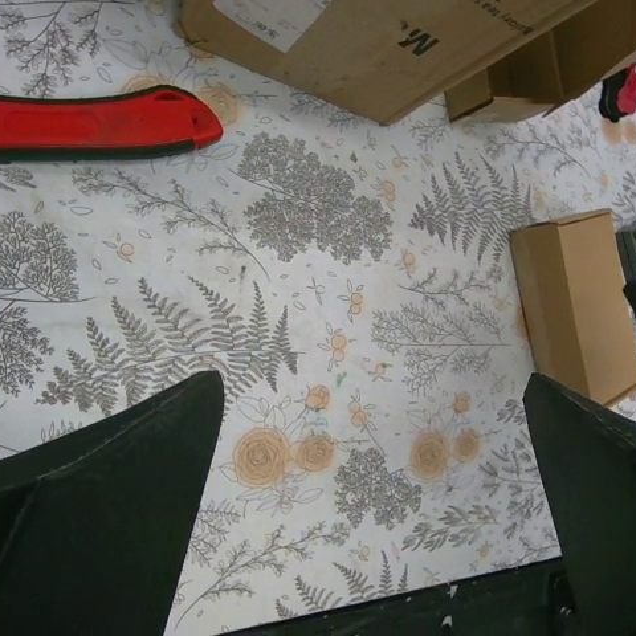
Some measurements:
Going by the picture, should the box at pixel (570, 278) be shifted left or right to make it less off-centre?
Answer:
left
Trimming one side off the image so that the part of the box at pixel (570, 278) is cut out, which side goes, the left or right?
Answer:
right
